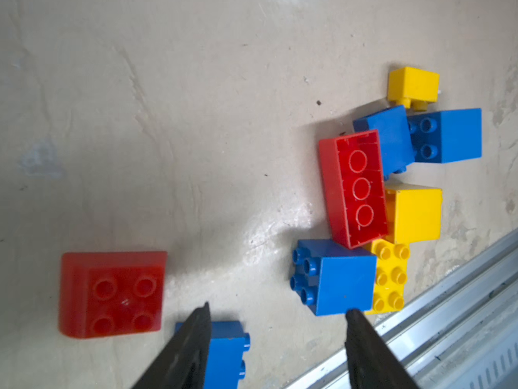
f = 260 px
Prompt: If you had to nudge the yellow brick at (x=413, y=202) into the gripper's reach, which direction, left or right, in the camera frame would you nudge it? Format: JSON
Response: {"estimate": "left"}

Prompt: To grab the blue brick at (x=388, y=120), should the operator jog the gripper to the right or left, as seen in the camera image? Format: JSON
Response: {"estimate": "right"}

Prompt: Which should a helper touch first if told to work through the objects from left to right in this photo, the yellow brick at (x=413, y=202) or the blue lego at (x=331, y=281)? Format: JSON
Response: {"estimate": "the blue lego"}

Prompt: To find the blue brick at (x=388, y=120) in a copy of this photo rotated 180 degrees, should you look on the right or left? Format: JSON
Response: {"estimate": "left"}

